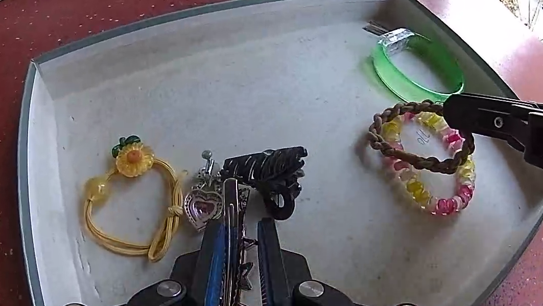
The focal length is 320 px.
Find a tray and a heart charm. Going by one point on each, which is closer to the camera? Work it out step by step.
Tray: pixel (248, 74), depth ≈ 19.5 cm
Heart charm: pixel (202, 206), depth ≈ 13.9 cm
Comparison: 13.9 < 19.5
Answer: heart charm
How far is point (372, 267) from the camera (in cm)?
13.0
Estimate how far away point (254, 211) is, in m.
0.141
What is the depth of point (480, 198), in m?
0.151
